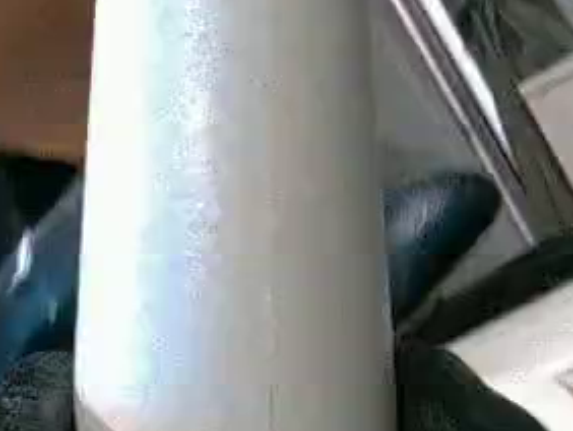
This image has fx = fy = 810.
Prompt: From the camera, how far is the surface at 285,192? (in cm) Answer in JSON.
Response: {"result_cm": 9.3}

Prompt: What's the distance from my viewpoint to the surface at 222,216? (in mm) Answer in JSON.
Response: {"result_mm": 91}

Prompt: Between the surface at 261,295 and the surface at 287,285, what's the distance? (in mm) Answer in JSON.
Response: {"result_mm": 3}

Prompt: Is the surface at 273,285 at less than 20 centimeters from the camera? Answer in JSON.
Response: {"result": true}

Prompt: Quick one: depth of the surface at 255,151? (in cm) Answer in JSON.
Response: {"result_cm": 9.4}

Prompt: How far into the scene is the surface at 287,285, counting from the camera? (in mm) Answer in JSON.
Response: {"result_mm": 89}

